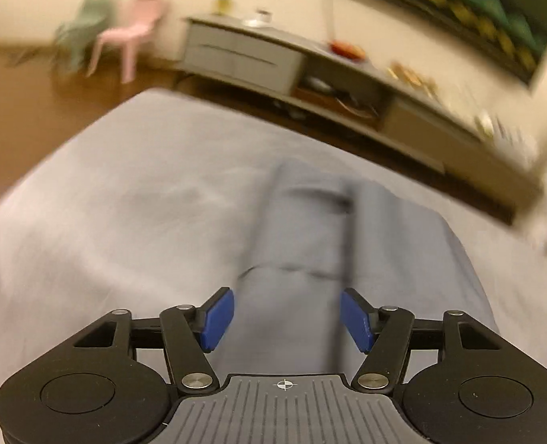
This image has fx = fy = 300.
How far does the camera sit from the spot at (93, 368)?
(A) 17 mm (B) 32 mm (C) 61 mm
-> C
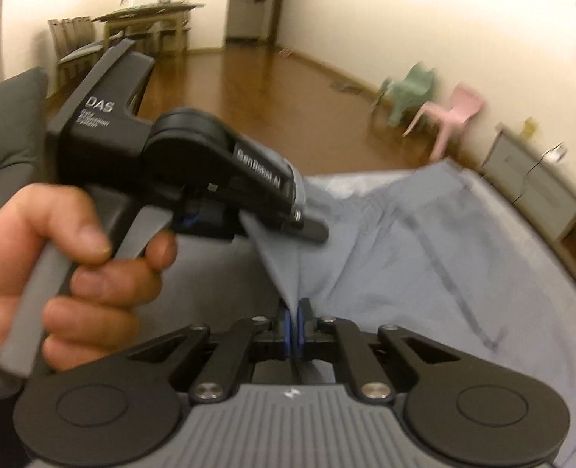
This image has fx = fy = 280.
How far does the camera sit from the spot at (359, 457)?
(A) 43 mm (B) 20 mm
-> A
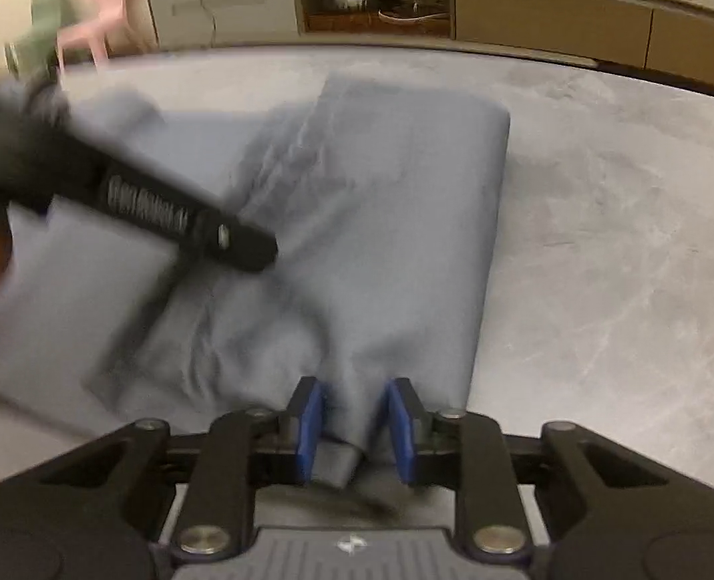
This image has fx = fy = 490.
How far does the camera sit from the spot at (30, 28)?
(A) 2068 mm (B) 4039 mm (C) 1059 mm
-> A
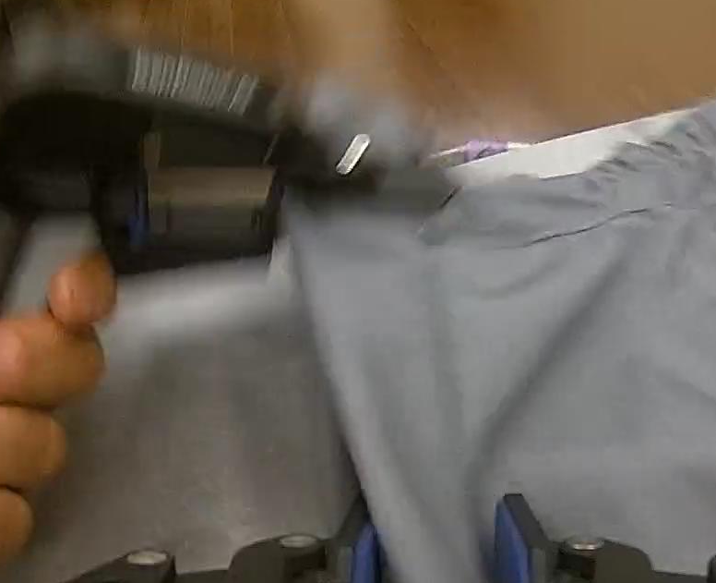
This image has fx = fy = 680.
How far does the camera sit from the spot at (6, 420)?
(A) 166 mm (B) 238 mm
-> A
